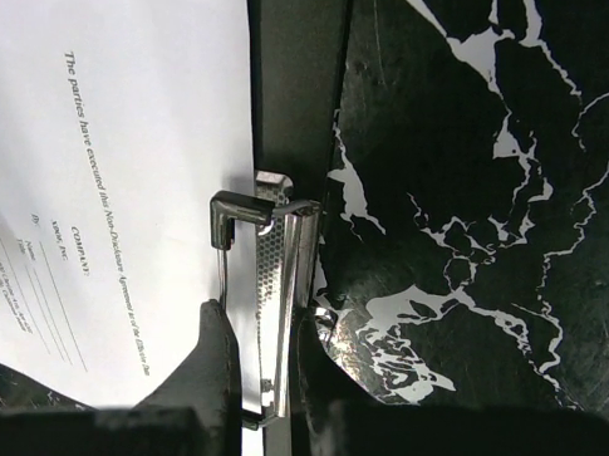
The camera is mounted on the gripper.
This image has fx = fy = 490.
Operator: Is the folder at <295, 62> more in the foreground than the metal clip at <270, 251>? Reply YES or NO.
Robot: YES
